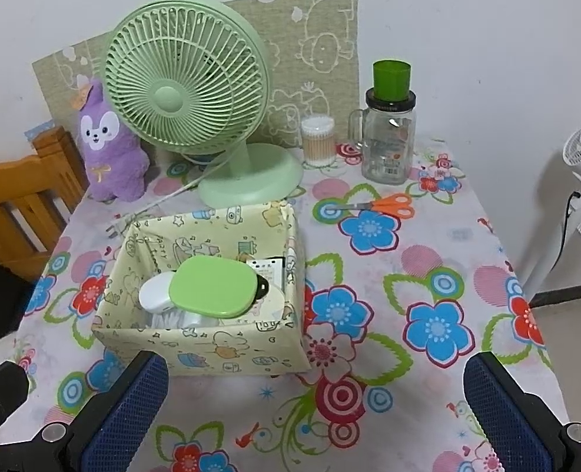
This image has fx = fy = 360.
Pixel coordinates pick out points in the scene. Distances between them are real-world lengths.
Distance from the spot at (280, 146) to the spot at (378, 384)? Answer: 42.9 centimetres
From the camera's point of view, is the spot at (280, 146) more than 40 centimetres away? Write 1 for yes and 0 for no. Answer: 1
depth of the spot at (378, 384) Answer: 32.6 centimetres
